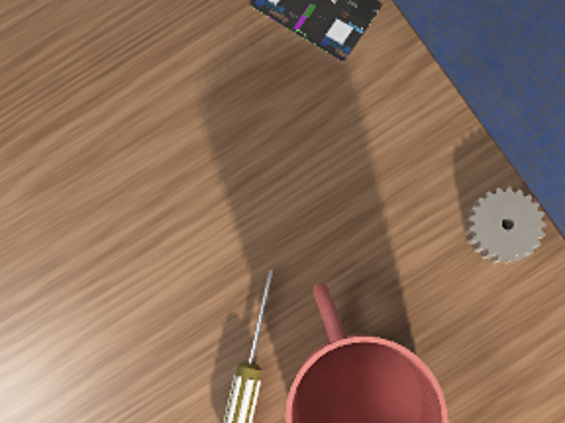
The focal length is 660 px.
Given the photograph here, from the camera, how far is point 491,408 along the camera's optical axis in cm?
44.4

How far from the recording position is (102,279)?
0.475 metres

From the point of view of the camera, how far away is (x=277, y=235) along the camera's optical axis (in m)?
0.473

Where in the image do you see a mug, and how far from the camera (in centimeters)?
[365, 404], 44.6 centimeters

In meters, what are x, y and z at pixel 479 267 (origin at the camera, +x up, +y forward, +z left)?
(-0.039, 0.460, -0.137)

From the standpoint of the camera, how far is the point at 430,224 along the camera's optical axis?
46.7 centimetres

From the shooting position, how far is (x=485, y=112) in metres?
1.401

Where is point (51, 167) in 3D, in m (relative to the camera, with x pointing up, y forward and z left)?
(0.033, 0.492, 0.171)

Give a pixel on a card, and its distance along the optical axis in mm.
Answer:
(316, 4), 499 mm

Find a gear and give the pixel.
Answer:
(514,220)

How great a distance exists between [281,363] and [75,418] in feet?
0.490

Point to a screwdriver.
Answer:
(246, 384)

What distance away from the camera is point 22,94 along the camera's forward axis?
0.503 meters

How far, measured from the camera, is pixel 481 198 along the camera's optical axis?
17.65 inches

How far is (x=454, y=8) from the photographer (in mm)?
1443
